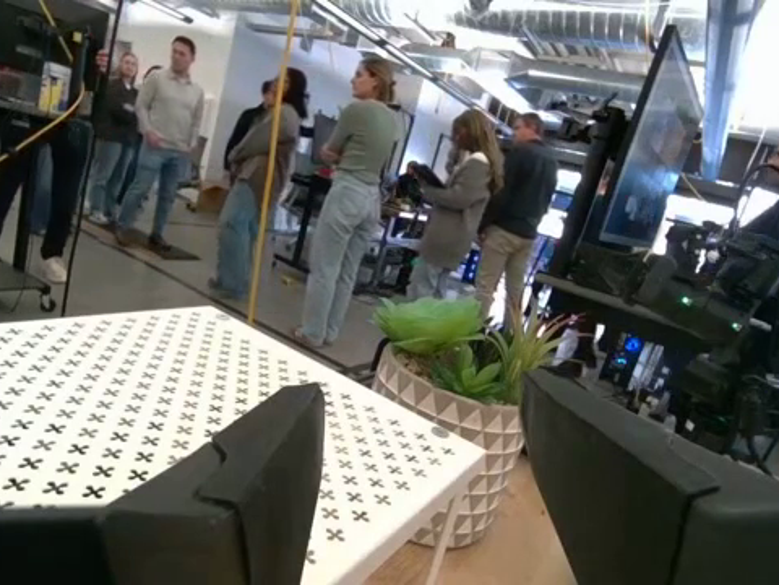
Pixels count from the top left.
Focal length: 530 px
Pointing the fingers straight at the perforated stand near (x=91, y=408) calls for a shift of twelve centimetres to the left and six centimetres down.
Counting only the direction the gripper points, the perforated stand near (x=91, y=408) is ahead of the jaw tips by nine centimetres.
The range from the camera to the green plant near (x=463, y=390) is thirty-eight centimetres.
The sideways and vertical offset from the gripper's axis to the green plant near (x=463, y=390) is six centimetres to the right and fourteen centimetres down.
